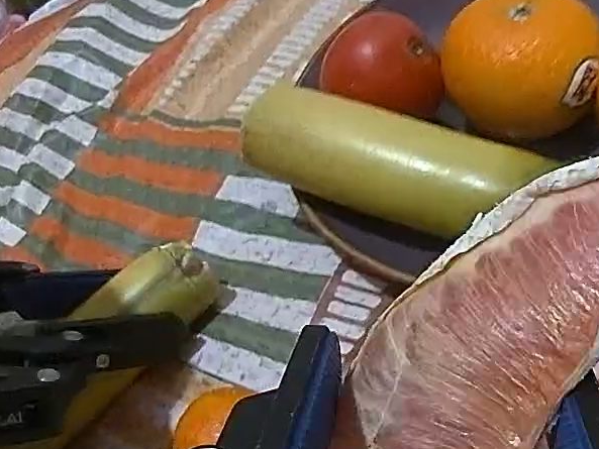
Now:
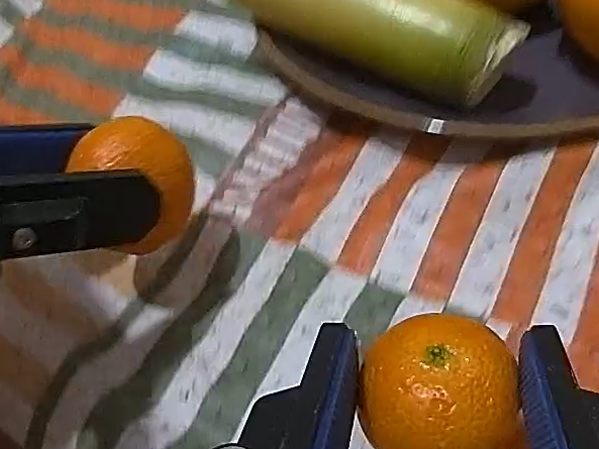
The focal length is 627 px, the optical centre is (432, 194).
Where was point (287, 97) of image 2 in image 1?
[342, 267]
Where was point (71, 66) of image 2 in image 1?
[116, 238]
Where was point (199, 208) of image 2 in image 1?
hidden
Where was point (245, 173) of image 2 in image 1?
hidden
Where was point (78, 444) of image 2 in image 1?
out of view
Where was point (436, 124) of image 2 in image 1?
hidden
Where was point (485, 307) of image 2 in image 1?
out of view
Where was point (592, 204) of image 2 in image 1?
out of view
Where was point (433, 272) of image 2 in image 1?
hidden
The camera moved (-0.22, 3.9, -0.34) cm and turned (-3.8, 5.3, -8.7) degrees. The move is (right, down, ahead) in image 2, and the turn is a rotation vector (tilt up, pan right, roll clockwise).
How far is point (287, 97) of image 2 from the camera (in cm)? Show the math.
In image 1: (342, 267)
Lens distortion: small
With the camera's turn undone = (342, 267) rotated by (3.8, -5.3, 8.7) degrees = (276, 207)
Disparity in y = 207 − 97 = 110 px
Pixels from centre = 207 − 194 = 13 px
Depth = (focal length × move down − pixels from centre × move ahead) ÷ disparity = (627 × 3.9 − 13 × (-0.34)) ÷ 110 = (2445.3 − (-4.42)) ÷ 110 = 2449.72 ÷ 110 = 22.3 cm
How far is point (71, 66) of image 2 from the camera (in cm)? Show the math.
In image 1: (116, 238)
Lens distortion: too large to triangulate
Depth by eye ≈ 25.6 cm
